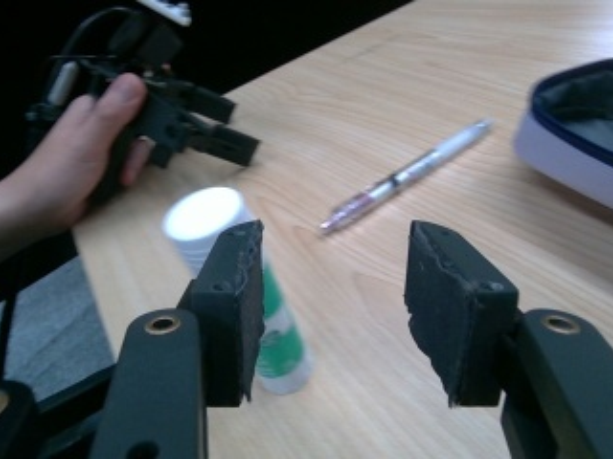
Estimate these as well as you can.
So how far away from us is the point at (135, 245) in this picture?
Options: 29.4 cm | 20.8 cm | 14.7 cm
29.4 cm
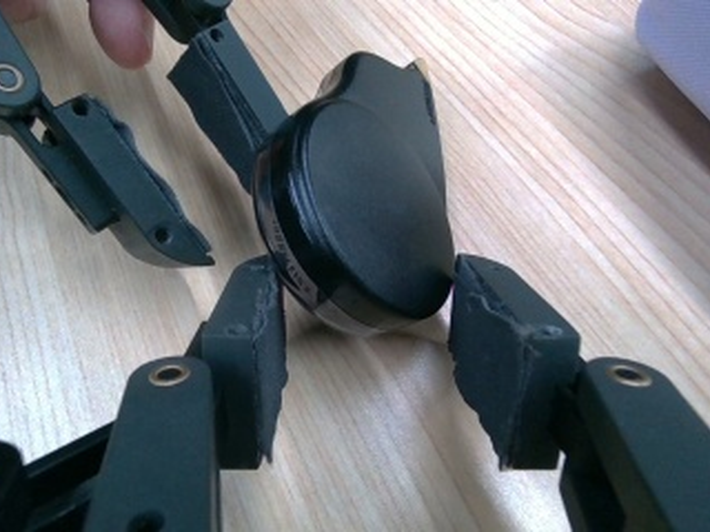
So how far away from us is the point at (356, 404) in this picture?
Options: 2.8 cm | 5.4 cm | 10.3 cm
10.3 cm
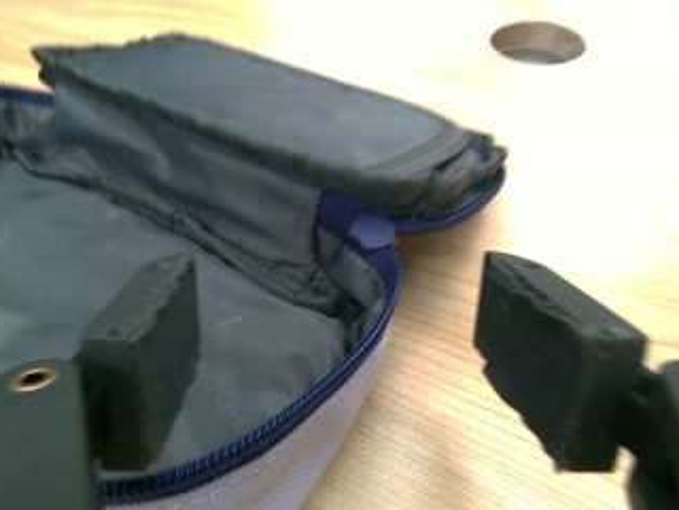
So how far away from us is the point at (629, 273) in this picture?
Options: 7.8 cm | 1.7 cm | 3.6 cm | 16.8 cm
16.8 cm
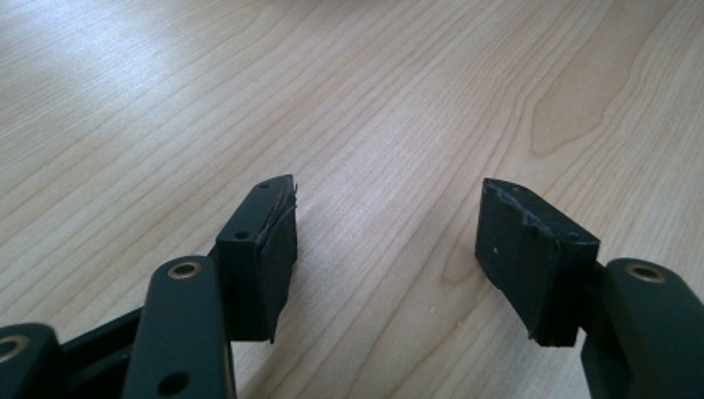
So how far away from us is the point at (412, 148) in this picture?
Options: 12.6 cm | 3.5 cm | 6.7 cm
12.6 cm
